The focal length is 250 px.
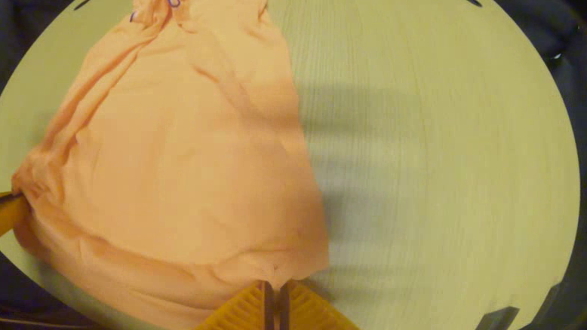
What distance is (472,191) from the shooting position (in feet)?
0.50

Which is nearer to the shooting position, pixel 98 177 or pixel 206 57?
pixel 98 177

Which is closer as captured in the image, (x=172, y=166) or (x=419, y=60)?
(x=172, y=166)

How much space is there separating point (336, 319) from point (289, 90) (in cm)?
16.5

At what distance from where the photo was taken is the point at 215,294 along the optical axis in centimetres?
12.8

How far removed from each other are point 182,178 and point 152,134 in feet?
0.16

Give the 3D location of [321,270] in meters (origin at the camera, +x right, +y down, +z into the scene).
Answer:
(0.019, 0.076, 0.140)

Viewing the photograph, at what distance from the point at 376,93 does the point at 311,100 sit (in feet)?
0.17

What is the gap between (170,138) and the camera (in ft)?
0.51

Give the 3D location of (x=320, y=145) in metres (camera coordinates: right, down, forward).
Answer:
(0.018, -0.015, 0.162)

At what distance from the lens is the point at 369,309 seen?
0.13 m

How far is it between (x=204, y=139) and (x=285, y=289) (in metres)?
0.12

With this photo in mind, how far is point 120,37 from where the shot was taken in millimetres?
184

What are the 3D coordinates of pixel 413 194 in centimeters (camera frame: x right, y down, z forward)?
(8.4, 2.2, 15.2)

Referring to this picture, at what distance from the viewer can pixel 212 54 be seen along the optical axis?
177 mm

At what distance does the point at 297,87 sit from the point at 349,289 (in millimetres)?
167

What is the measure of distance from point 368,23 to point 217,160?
8.27 inches

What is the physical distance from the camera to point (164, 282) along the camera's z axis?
0.13 metres

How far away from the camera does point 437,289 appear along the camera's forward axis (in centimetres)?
13.4

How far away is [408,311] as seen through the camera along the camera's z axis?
13.1cm
